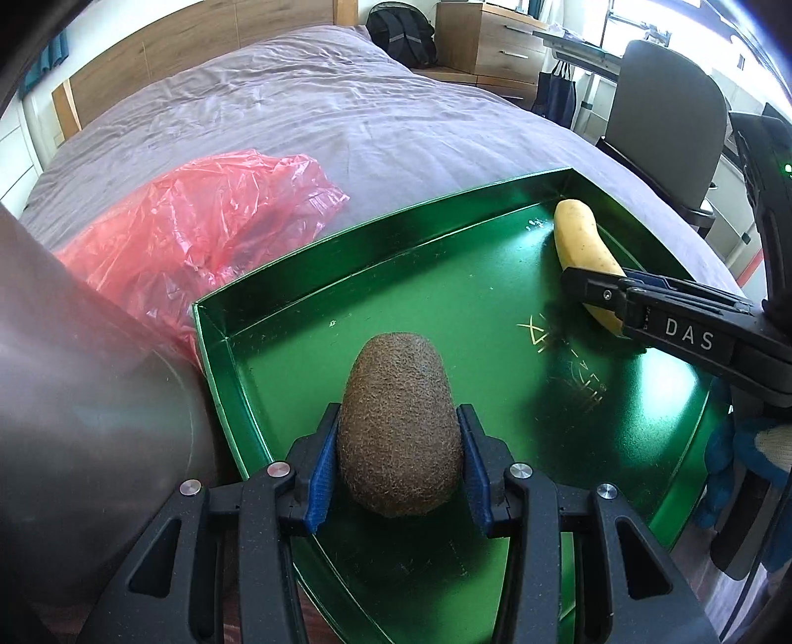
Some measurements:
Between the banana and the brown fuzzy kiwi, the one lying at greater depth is the banana.
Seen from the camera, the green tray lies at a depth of 7 inches.
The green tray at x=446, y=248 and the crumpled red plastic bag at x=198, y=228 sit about 6 inches from each other.
